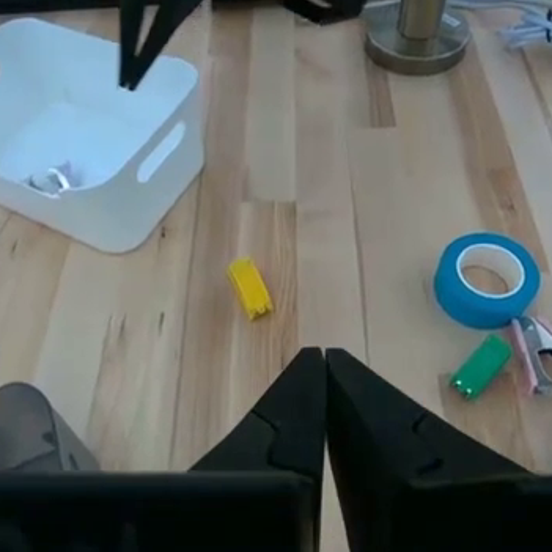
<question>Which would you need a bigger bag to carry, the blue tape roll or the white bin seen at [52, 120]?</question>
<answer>The white bin</answer>
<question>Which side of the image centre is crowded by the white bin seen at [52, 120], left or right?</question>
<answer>Left</answer>
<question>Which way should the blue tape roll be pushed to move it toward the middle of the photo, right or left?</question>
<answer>Left</answer>
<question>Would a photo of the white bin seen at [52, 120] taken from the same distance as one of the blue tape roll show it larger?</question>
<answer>Yes</answer>
